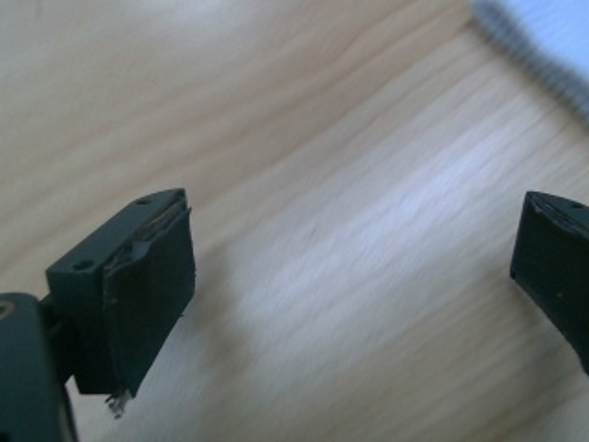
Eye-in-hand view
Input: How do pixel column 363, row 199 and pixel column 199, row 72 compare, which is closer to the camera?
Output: Pixel column 363, row 199
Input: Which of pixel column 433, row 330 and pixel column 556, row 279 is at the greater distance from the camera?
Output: Pixel column 433, row 330
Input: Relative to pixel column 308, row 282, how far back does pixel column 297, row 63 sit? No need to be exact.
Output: 3 centimeters
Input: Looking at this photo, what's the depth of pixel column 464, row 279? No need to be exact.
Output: 10 centimeters
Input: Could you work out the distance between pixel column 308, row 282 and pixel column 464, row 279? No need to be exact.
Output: 4 centimeters
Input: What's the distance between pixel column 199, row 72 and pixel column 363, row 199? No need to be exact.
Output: 7 centimeters
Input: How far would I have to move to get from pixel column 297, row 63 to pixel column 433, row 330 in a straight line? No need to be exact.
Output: 10 centimeters
